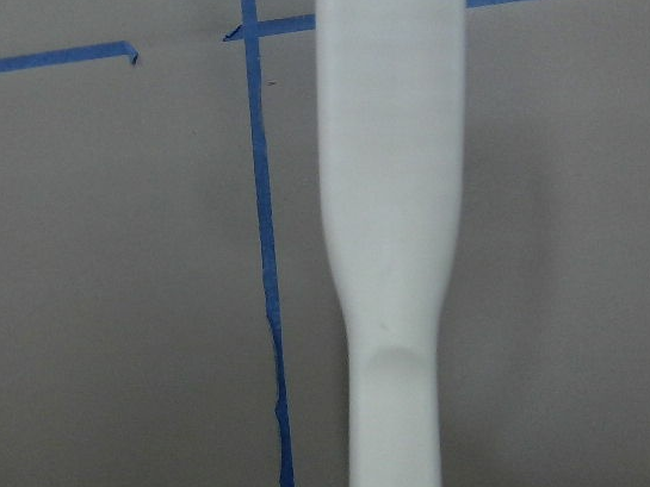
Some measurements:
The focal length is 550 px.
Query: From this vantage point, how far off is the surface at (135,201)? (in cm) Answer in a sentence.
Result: Measured from the camera, the surface at (135,201) is 38.8 cm away.
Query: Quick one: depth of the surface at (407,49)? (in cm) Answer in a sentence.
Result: Relative to the camera, the surface at (407,49) sits at a depth of 12.9 cm.
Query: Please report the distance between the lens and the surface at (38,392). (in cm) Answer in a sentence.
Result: The surface at (38,392) lies at roughly 40.0 cm from the camera.
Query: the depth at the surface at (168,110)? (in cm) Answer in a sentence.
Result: The camera is separated from the surface at (168,110) by 38.4 cm.
